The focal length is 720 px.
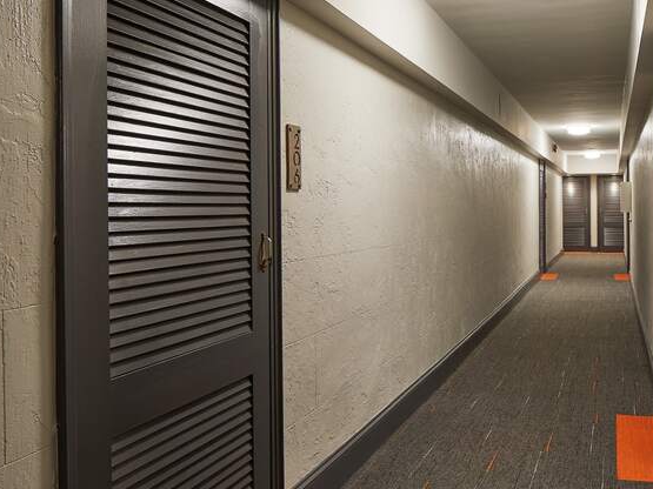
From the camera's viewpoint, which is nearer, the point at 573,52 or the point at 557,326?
the point at 573,52

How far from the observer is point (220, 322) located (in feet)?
7.23

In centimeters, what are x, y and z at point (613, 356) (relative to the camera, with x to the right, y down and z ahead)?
(229, 90, 563)

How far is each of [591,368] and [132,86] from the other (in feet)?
14.5

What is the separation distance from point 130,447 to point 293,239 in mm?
1090

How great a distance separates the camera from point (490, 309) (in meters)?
6.95

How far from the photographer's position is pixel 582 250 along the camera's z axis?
17.7m

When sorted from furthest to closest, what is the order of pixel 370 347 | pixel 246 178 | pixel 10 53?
1. pixel 370 347
2. pixel 246 178
3. pixel 10 53

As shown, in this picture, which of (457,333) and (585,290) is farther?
(585,290)

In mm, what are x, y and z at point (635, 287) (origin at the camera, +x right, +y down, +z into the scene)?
(3626, 503, 8270)

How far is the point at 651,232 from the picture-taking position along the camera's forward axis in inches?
211

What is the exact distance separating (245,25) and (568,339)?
4.98 meters

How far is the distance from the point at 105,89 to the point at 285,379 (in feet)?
4.42

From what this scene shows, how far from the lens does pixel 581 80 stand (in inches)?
266

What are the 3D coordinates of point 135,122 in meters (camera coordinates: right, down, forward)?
(-0.48, -0.31, 1.81)

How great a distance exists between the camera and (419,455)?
11.3 ft

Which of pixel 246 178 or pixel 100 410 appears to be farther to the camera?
pixel 246 178

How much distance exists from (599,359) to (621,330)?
1.35m

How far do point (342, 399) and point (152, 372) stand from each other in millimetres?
1459

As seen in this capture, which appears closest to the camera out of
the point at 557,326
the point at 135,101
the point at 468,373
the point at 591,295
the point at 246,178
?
the point at 135,101

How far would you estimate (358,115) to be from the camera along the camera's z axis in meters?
3.31

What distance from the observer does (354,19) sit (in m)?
2.94

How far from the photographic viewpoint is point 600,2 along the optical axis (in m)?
4.18
